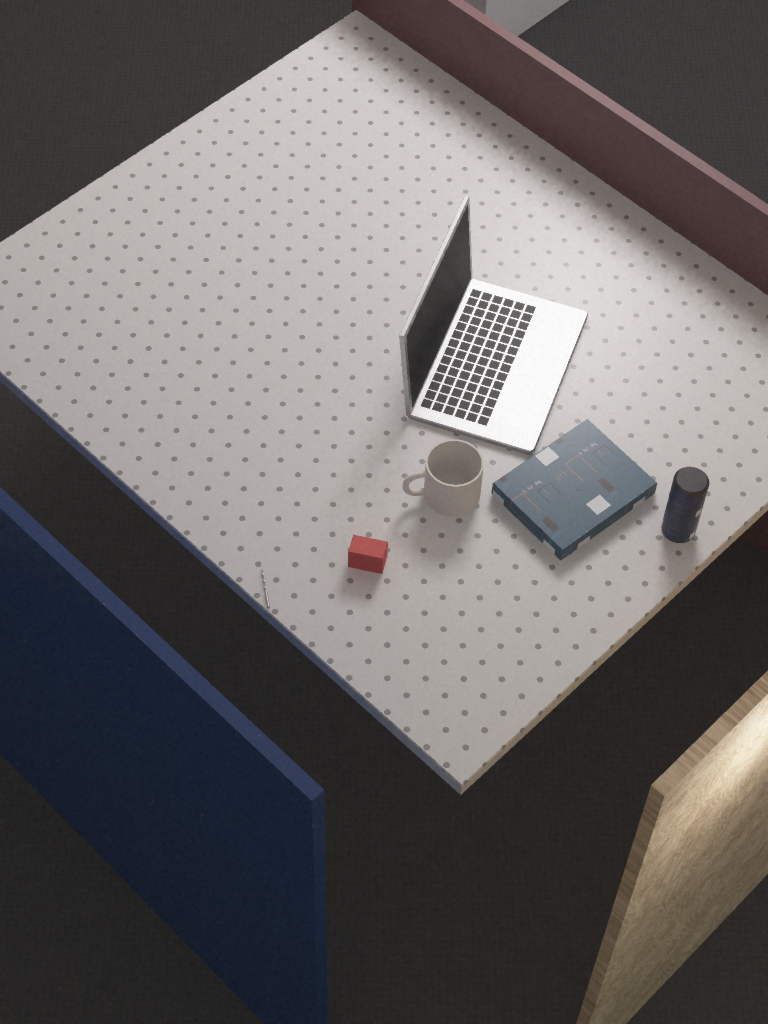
Query: Could you estimate how far the can at (685, 504) is from the camera?
A: 4.4 feet
B: 9.0 feet
Result: B
Query: Estimate the distance that separates the can at (685, 504) and pixel (615, 457).
A: 0.1 feet
B: 0.3 feet
C: 0.6 feet
Result: C
Query: Estimate depth: the box at (574, 489).
A: 17.7 feet
B: 9.3 feet
Result: B
Query: How far does the laptop at (483, 351) lie from the point of view of this shot?
A: 18.6 feet
B: 9.9 feet
Result: B
Query: What's the range from the camera to the block at (367, 554)?
A: 9.0 feet
B: 16.4 feet
C: 53.4 feet
D: 29.6 feet
Result: A
Query: distance camera pixel (529, 415)
A: 6.0 feet
B: 9.7 feet
Result: B
Query: Where along the depth axis is pixel (69, 465), counting from the camera?
A: 6.9 feet
B: 12.0 feet
Result: B
